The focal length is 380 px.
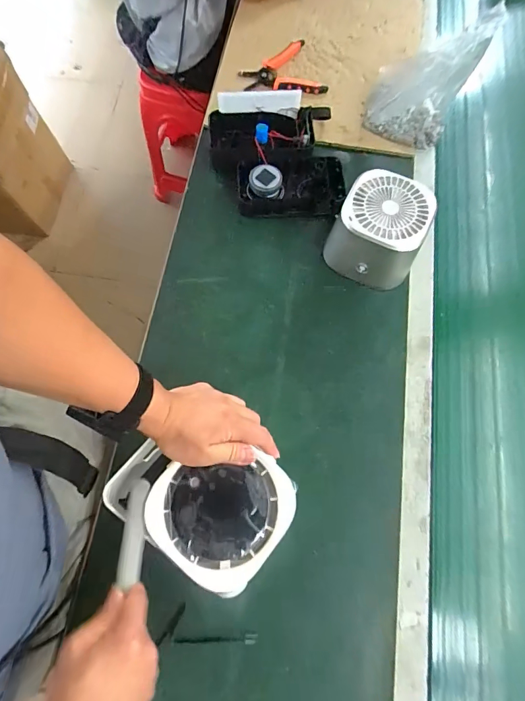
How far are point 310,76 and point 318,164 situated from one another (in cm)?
27.9

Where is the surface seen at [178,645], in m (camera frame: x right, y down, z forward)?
(-0.100, 0.352, 0.453)

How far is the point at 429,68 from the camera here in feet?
1.931

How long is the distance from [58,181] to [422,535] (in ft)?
5.321

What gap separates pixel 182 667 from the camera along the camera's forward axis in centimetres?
44.9

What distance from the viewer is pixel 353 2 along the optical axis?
2.547 ft

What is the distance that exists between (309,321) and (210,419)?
26.0 centimetres

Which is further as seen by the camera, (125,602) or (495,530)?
(495,530)

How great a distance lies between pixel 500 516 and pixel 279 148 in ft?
2.413

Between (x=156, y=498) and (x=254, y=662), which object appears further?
(x=254, y=662)

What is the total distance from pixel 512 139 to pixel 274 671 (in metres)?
0.984

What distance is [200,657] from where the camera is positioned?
45.2cm

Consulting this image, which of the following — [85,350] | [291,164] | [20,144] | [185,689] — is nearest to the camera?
[85,350]

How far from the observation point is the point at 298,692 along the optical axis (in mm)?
459

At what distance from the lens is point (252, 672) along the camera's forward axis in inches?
18.07

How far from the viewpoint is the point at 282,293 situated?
603 mm

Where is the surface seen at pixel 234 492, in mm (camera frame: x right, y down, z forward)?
(-30, 153, 409)

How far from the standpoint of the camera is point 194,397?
0.422 meters

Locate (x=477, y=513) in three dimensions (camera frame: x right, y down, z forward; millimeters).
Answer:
(387, 294, 684)

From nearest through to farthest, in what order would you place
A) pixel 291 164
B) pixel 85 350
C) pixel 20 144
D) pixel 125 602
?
1. pixel 85 350
2. pixel 125 602
3. pixel 291 164
4. pixel 20 144

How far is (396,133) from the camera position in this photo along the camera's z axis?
0.685 m

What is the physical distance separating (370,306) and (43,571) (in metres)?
0.531

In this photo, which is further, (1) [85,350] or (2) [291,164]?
(2) [291,164]
